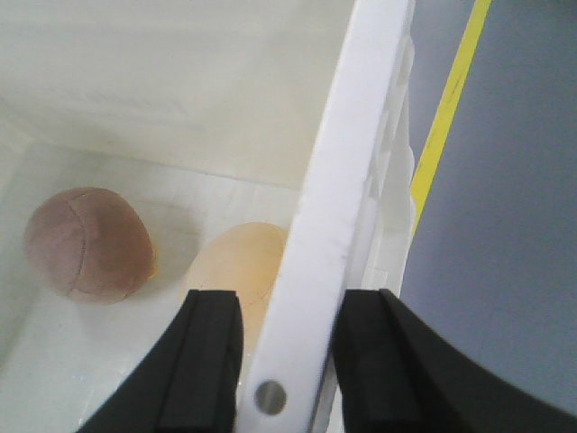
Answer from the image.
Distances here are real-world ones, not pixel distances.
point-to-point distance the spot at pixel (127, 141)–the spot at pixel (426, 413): 33.8 cm
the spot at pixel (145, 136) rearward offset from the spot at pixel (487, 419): 28.2 cm
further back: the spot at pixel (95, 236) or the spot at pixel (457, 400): the spot at pixel (95, 236)
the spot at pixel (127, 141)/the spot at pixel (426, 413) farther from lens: the spot at pixel (127, 141)
